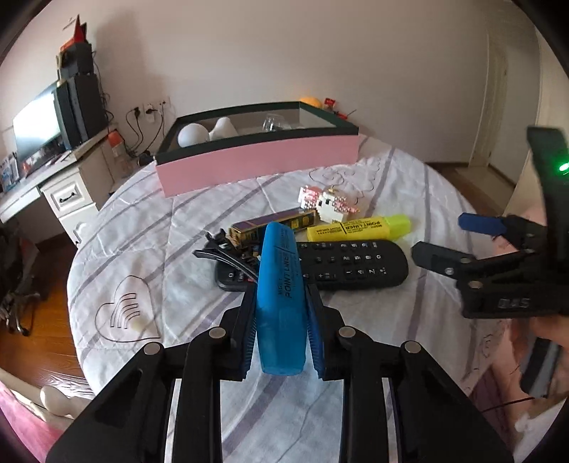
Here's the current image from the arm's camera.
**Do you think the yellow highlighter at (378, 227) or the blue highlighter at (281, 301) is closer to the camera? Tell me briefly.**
the blue highlighter

